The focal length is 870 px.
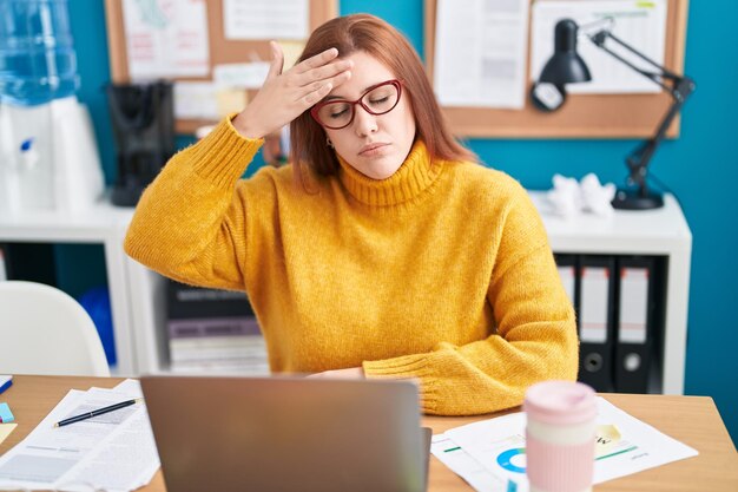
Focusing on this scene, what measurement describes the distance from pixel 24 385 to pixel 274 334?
451 mm

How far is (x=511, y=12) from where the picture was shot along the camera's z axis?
2514mm

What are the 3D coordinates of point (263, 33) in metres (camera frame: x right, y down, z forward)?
(-0.32, -0.65, 2.67)

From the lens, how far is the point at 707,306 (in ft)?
8.52

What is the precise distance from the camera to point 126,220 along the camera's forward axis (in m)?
2.46

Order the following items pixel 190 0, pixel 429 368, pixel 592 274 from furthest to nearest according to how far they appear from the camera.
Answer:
pixel 190 0, pixel 592 274, pixel 429 368

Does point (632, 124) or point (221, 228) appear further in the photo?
point (632, 124)

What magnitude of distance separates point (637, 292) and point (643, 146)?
0.45 meters

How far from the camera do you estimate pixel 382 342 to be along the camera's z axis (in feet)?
4.98

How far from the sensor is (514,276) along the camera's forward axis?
1461 millimetres

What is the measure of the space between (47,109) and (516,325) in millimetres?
1708

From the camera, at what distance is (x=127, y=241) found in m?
1.56

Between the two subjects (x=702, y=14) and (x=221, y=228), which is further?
(x=702, y=14)

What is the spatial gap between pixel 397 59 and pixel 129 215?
50.6 inches

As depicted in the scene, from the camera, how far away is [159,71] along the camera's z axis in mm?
2762

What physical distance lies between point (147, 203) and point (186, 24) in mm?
1333

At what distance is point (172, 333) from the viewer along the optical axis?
2.55m

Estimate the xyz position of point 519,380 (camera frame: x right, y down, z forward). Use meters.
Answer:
(0.23, 0.21, 1.35)

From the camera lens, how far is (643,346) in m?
2.30

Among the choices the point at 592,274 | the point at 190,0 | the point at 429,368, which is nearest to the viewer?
the point at 429,368

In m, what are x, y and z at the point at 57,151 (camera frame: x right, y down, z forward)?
(-0.92, -0.28, 2.56)

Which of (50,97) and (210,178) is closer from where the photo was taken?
(210,178)

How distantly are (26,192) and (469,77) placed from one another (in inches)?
53.5
